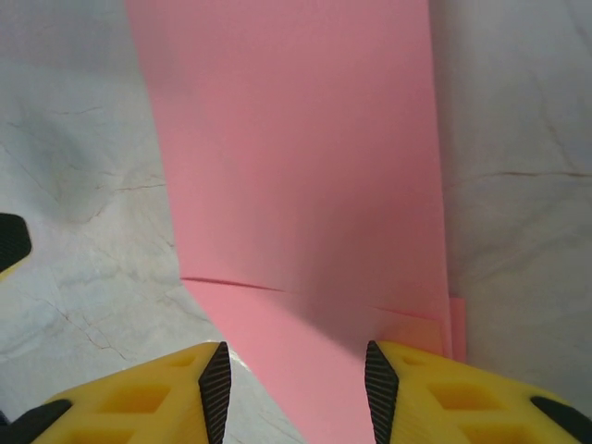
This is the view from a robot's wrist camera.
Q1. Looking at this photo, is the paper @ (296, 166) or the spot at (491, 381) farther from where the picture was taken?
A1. the paper @ (296, 166)

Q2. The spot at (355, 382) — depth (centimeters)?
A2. 10.4 centimeters

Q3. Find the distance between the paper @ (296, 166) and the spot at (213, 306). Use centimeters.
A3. 6.3 centimeters

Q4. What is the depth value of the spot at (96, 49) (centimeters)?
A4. 13.8 centimeters

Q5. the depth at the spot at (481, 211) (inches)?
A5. 3.1 inches

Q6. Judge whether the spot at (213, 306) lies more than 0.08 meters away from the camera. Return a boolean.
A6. true

